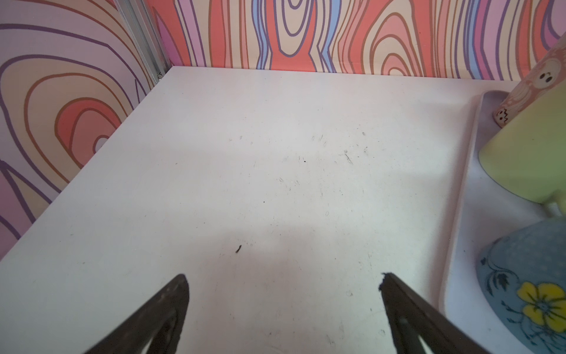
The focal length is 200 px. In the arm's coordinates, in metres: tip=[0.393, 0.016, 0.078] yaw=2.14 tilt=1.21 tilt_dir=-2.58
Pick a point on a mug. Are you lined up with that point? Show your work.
Mug: pixel (511, 157)
Spot straight below the gripper: (281, 316)
Offset right in the picture ≈ 0.231 m
Offset up in the picture ≈ 0.117 m
Picture right, in the arm's axes = (cos(yaw), sin(yaw)) = (cos(2.14), sin(2.14)) = (-0.539, 0.842)
Picture up, in the arm's axes = (-sin(yaw), cos(yaw)) = (-0.842, -0.539)
Move = offset right · picture right + offset up · picture up = 0.231 · (-0.539, 0.842) + 0.117 · (-0.842, -0.539) = (-0.223, 0.131) m
Goal = tip + move = (0.393, 0.016) + (-0.223, 0.131) = (0.170, 0.147) m
Distance to move = √((-0.223)² + 0.131²) = 0.259 m
Lined up (within 0.02 m)? 0.259 ≥ 0.02, so no
